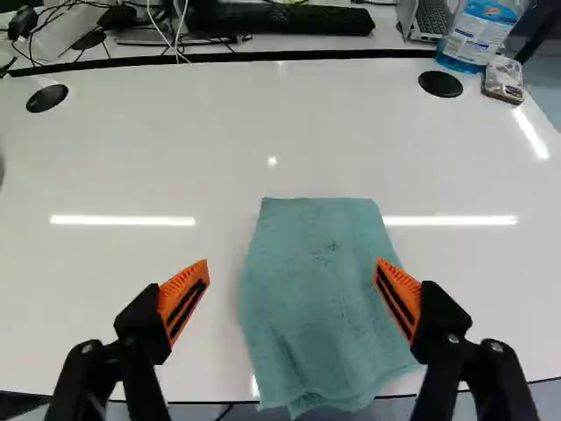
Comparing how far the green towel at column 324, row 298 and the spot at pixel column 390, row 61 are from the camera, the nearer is the green towel at column 324, row 298.
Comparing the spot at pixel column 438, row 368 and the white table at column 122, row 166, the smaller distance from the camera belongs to the spot at pixel column 438, row 368.
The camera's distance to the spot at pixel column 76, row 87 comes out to 437 millimeters.
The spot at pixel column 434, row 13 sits 500 millimeters from the camera.
